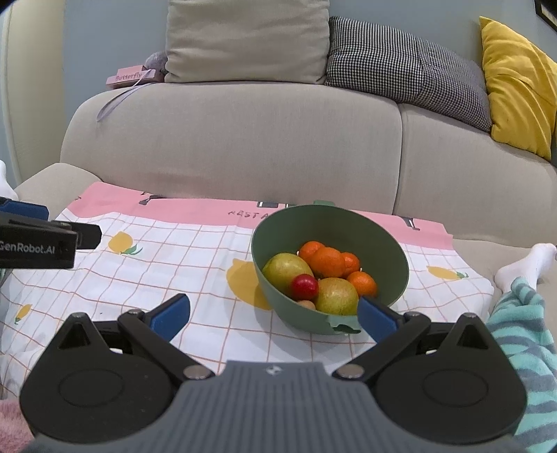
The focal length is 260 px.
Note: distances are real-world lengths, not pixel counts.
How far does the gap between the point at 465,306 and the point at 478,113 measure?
528 mm

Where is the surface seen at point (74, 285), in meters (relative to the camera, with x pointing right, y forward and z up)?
(-0.306, 0.308, -0.078)

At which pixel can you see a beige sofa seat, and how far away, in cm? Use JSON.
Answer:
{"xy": [243, 139], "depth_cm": 54.2}

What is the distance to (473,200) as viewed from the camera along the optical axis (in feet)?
1.70

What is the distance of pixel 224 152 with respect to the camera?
55.1 cm

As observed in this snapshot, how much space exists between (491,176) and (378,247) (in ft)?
1.56

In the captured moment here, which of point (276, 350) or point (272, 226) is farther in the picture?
point (272, 226)

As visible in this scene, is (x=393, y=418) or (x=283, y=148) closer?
(x=393, y=418)

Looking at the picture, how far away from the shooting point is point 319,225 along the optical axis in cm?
39.0

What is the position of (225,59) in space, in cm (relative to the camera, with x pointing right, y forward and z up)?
(-11.7, 51.7, 41.8)

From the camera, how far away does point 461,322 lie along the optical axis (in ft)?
0.23

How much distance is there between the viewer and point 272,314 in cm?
31.3

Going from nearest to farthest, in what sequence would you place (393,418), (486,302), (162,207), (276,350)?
(393,418) → (276,350) → (486,302) → (162,207)

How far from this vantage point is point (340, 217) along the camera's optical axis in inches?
15.02

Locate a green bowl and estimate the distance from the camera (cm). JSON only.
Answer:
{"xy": [334, 223], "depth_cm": 38.7}

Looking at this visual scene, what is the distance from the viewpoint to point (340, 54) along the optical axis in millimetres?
515

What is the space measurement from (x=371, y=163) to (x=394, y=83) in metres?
0.22

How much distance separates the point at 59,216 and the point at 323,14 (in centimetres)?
80.5

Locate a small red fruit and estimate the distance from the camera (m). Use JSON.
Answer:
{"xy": [304, 286], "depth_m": 0.276}

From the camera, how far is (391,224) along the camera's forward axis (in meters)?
0.50
